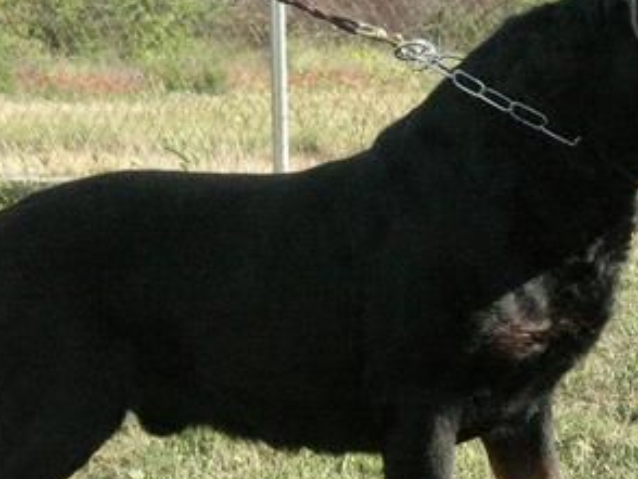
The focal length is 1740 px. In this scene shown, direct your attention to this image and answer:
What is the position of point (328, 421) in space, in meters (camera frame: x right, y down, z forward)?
(0.02, 0.39, 3.70)

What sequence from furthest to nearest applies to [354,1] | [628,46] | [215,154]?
1. [354,1]
2. [215,154]
3. [628,46]

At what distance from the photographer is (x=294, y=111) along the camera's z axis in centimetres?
990

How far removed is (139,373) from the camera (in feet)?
12.3

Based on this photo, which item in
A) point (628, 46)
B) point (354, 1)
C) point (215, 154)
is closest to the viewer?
point (628, 46)

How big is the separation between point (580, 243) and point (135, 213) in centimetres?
97

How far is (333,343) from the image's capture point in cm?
365

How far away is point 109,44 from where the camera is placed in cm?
1123

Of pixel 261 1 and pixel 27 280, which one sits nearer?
pixel 27 280

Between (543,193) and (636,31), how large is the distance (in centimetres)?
39

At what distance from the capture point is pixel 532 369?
352 centimetres

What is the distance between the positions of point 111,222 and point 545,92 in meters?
0.97

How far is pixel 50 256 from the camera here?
12.2ft

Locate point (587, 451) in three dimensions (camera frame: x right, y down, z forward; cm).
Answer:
(75, 59, 485)

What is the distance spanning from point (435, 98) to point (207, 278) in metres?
0.62

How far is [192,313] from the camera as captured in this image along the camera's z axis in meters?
3.72

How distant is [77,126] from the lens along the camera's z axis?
1075 centimetres

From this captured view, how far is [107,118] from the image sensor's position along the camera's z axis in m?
10.6

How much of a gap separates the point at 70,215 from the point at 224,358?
46 centimetres

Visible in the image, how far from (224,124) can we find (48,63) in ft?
5.91

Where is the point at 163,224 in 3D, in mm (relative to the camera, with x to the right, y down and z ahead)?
(-334, -33, 3785)

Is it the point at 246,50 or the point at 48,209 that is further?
the point at 246,50
